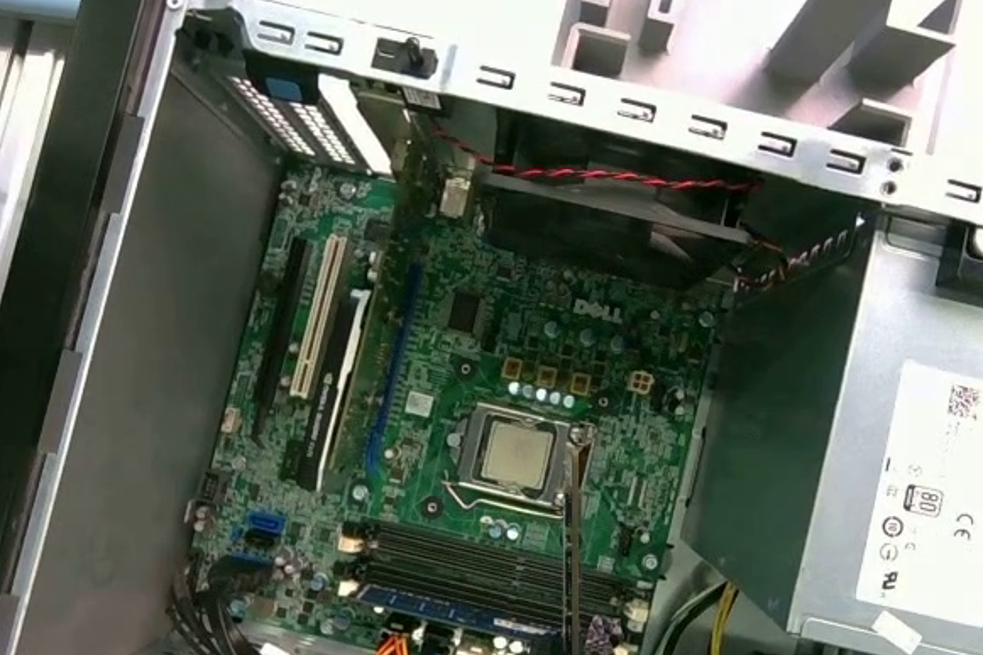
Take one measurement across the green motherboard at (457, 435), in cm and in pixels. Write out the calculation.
True span: about 24.6 cm
Opposite edges: (235, 373), (681, 498)
Apparent span = sqrt((681 - 235)^2 + (498 - 373)^2) = 463 px
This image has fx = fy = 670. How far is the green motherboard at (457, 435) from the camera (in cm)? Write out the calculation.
Distance = focal length * true span / apparent span = 670 * 24.6 / 463 = 35.6 cm
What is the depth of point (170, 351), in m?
0.293
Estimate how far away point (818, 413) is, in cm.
22.7
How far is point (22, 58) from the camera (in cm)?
35.7
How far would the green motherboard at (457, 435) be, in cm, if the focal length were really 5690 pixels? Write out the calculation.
Distance = focal length * true span / apparent span = 5690 * 24.6 / 463 = 302.3 cm
